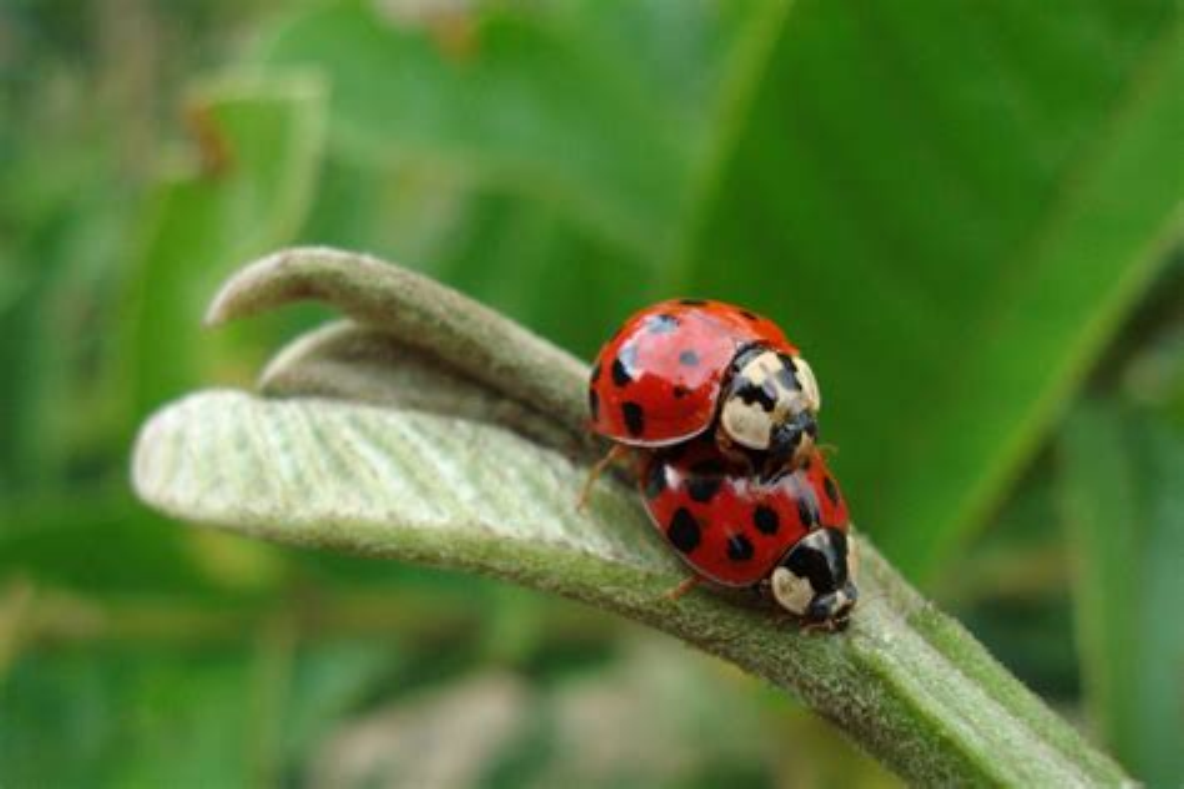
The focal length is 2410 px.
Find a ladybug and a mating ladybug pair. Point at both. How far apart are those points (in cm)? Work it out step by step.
Ladybug: pixel (705, 385), depth ≈ 6.8 cm
Mating ladybug pair: pixel (728, 453), depth ≈ 6.7 cm
Offset across the image ≈ 0.2 cm
Depth offset = 6.8 − 6.7 = 0.1 cm
Total distance = √(offset across the image² + depth offset²) = √(0.2² + 0.1²) = 0.2 cm
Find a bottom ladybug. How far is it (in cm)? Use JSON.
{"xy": [758, 528], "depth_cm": 6.5}
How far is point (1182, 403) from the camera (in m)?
0.091
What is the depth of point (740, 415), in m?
0.066
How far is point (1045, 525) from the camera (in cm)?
10.1
